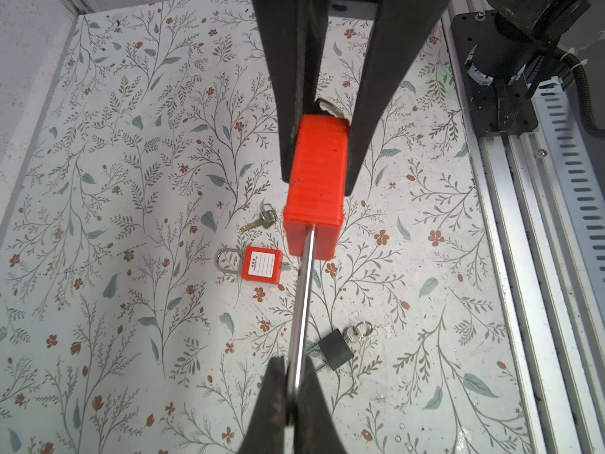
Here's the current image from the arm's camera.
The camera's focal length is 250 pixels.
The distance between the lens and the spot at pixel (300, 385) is 76 mm.
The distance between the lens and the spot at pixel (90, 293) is 342 mm.
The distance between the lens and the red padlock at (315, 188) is 89 mm.
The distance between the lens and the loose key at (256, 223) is 346 mm.
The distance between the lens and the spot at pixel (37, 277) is 357 mm.
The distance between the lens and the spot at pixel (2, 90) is 425 mm.
